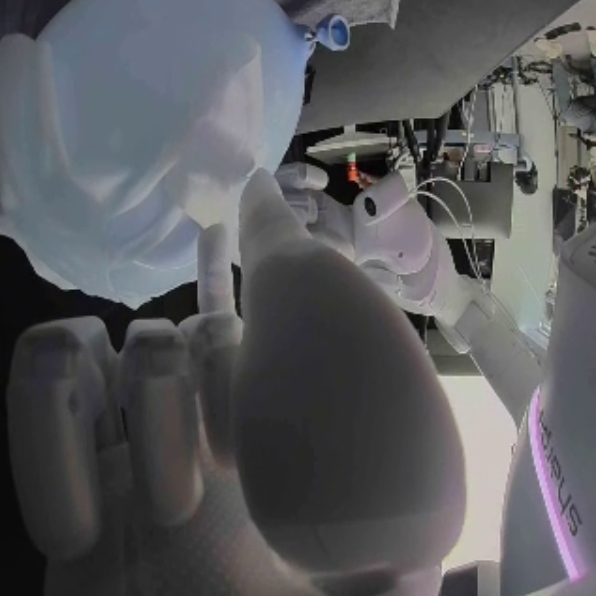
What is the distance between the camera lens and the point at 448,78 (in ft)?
0.951

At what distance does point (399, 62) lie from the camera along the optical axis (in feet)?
0.870

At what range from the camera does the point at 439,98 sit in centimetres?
38.0

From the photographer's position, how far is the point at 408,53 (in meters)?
0.240

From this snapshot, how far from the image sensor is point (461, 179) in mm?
1048

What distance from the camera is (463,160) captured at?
100.6 centimetres

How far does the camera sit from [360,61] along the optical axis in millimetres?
265

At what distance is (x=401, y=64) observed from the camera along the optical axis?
0.270 meters

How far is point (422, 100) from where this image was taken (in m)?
0.401
